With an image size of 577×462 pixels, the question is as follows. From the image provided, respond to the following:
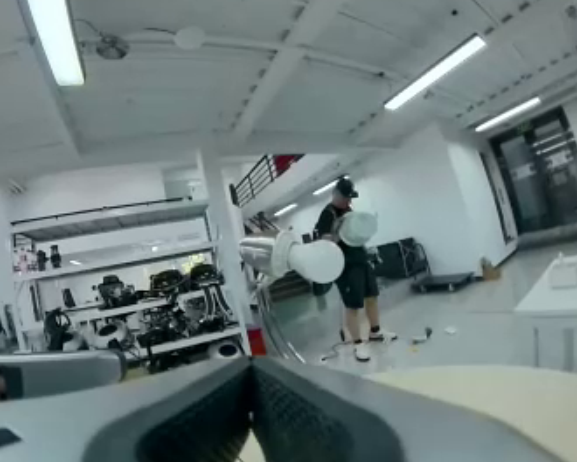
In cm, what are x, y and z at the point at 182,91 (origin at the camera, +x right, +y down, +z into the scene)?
(-101.8, -138.0, 227.7)

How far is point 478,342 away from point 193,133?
3.88m

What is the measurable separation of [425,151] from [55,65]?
17.130ft

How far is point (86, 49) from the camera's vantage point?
4.491 feet

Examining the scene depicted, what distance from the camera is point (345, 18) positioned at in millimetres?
1851

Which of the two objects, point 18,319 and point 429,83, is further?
point 429,83

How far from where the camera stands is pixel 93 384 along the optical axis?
131 mm

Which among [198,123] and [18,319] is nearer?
[18,319]

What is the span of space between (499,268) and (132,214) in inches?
222.39

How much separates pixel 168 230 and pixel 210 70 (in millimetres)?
6670

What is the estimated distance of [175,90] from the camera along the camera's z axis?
2.21 meters

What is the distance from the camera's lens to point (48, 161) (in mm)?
2171

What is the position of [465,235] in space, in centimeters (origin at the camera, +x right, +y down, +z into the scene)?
(303.1, 8.0, 413.3)

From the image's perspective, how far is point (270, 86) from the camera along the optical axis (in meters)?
2.37

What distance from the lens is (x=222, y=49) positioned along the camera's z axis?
1910 millimetres

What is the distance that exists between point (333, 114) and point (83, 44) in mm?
3108

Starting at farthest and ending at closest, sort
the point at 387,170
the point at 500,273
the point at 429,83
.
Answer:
the point at 387,170 → the point at 500,273 → the point at 429,83

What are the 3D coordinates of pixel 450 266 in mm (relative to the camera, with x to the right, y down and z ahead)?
(2909, 640, 4412)

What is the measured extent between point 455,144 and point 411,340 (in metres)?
3.66

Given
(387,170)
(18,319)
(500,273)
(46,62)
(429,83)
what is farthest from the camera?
(387,170)

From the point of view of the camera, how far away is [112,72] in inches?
66.77

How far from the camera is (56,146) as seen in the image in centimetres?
222.0

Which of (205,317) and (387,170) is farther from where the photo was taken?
(387,170)
